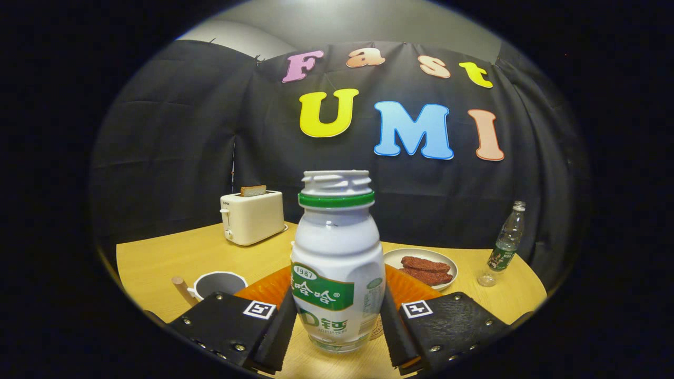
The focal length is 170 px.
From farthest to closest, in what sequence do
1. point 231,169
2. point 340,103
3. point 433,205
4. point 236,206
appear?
point 231,169 → point 340,103 → point 433,205 → point 236,206

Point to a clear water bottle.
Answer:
(506,239)

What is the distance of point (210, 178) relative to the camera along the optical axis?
0.847 m

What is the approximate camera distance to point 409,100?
2.040 feet

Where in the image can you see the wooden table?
(158, 258)

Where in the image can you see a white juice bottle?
(337, 263)

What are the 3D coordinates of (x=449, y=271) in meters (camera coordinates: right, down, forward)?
(0.260, 0.207, 0.314)

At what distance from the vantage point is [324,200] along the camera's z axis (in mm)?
76

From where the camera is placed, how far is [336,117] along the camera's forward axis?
744mm

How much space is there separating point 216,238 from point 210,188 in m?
0.579

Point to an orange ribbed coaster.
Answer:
[377, 328]

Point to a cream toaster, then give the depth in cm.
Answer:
(251,217), 46.1 cm

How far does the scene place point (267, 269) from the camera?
1.119ft

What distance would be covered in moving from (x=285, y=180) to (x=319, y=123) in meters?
0.376

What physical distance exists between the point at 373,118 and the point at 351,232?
75.1cm

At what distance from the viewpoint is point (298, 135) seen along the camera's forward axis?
32.24 inches

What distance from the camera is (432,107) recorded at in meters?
0.590

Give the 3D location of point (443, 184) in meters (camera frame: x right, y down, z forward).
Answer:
(0.417, -0.056, 0.617)

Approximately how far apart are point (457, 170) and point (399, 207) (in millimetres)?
309

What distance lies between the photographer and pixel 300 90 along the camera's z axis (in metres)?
0.803

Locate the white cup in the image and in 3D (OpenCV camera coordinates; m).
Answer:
(218,284), at (-0.159, 0.131, 0.152)

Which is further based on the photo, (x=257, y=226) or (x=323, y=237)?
(x=257, y=226)

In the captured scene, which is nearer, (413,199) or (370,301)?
(370,301)
